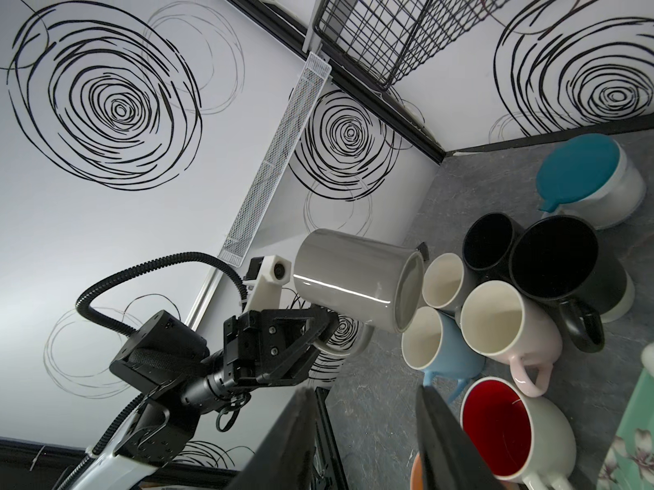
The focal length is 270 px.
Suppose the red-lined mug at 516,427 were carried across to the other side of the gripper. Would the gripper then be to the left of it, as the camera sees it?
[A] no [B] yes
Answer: A
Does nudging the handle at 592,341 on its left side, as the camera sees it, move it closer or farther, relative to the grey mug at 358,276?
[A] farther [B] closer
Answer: A
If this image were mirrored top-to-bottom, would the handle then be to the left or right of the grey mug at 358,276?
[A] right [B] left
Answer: A
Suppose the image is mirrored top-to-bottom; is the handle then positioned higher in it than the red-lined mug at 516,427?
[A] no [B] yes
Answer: A
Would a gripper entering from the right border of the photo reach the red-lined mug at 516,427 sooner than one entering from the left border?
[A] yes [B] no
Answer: A
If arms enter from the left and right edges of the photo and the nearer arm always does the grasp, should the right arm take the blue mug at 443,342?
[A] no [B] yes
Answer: B
